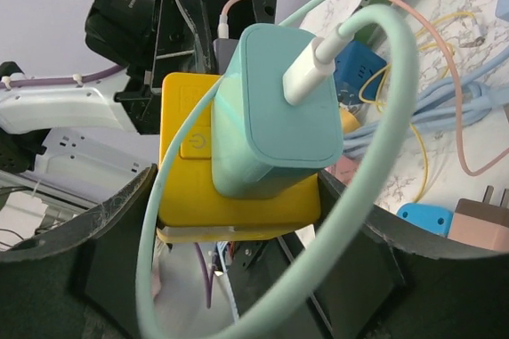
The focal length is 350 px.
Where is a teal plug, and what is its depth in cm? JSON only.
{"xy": [271, 143], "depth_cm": 8.5}
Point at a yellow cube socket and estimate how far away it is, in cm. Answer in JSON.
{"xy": [194, 214], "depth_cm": 11.4}
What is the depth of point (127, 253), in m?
0.096
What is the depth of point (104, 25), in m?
0.302
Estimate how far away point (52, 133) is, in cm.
47.5
